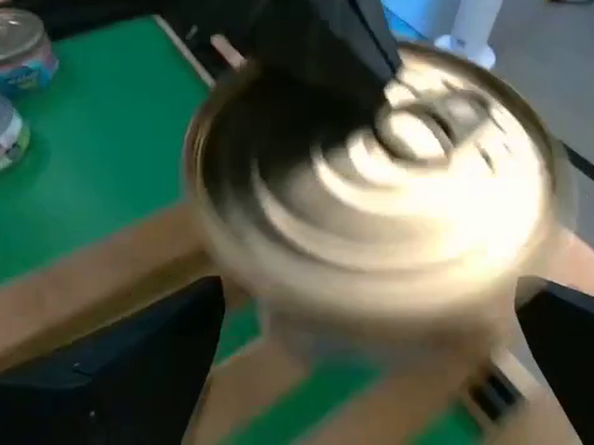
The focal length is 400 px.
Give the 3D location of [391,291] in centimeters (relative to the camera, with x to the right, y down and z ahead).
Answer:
(2.3, 1.7, 9.5)

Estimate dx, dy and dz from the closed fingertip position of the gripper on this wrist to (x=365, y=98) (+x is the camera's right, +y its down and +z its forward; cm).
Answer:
(-0.1, -5.4, 0.6)

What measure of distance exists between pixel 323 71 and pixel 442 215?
51 millimetres

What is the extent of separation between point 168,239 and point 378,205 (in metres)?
0.067

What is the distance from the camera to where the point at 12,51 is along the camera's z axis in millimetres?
405

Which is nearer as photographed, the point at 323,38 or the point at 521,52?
the point at 323,38

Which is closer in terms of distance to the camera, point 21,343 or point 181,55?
point 21,343

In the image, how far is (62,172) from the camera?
372 millimetres

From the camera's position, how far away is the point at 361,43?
111 millimetres

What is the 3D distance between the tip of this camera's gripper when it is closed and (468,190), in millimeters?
39

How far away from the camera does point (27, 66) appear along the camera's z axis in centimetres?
41.5

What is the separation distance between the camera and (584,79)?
1.766 metres

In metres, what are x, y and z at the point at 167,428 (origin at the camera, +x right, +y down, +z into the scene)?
(-0.025, 0.041, 0.081)

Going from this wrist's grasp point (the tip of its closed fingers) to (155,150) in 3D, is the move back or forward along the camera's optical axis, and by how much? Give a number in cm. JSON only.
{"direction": "forward", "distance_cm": 27.7}

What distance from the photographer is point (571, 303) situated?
0.262 feet

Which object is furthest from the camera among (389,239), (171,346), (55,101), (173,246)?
(55,101)

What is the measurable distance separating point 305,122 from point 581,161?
1.783 metres

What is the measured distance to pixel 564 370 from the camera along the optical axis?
8.2cm

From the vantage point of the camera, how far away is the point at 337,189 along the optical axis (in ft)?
0.321

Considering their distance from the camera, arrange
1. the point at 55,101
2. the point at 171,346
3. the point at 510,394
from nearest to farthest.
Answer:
the point at 171,346 < the point at 510,394 < the point at 55,101

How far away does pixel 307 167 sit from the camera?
0.102 metres

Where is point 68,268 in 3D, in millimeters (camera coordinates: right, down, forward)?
(-66, 14, 124)

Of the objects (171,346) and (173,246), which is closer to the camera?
(171,346)

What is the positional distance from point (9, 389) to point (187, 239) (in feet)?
0.264

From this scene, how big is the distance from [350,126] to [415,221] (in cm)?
3.1

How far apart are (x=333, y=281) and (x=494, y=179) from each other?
55 mm

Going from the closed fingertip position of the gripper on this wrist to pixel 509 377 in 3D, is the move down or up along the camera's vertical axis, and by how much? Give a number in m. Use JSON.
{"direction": "down", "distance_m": 0.084}
